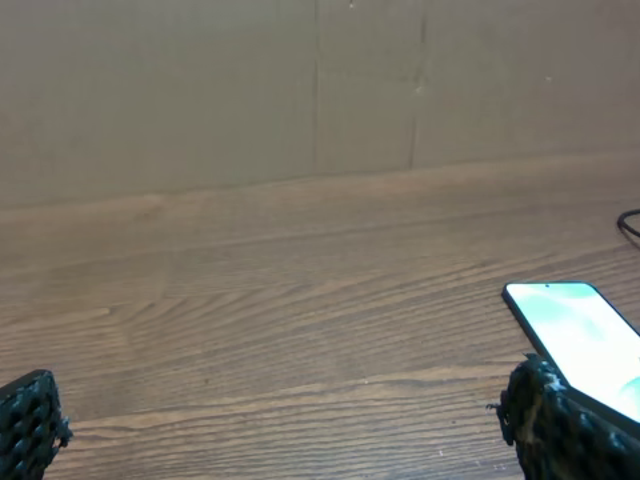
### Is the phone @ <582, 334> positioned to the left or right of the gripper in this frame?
right

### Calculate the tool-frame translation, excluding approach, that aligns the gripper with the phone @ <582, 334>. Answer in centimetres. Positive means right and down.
(23, 13)

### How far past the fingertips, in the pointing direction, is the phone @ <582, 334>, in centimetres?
19

